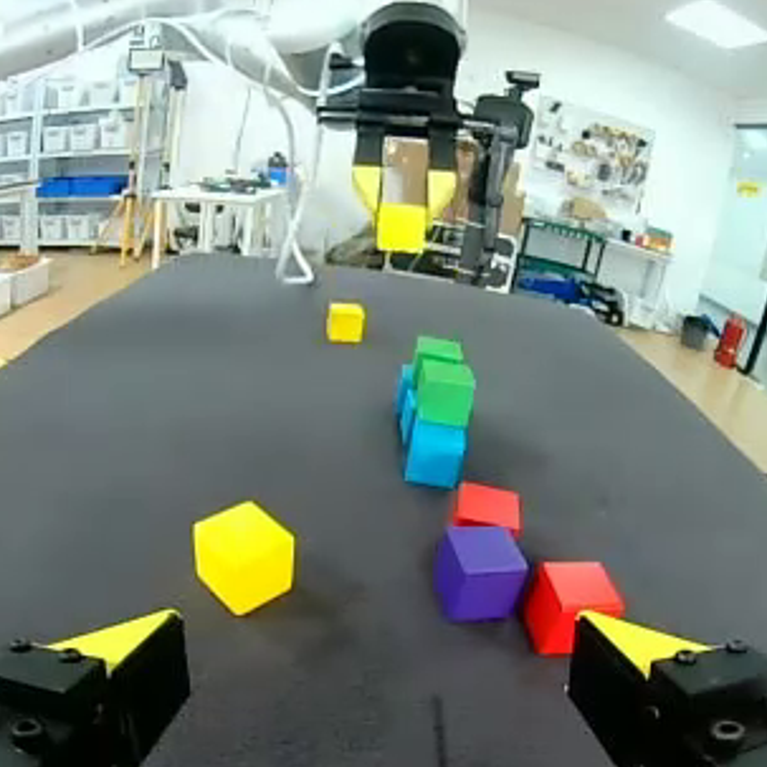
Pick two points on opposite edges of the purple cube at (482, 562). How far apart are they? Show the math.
Real span: about 4.0 cm
Endpoints: (482, 527), (482, 618)
Apparent span = 618 - 527 = 91 px
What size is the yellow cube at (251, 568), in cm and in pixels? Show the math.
Real span: about 4.2 cm
Endpoints: (223, 511), (268, 602)
Apparent span = sqrt((268 - 223)^2 + (602 - 511)^2) = 102 px
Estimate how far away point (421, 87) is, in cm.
33.7
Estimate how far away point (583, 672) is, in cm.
9.5
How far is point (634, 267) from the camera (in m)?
4.555
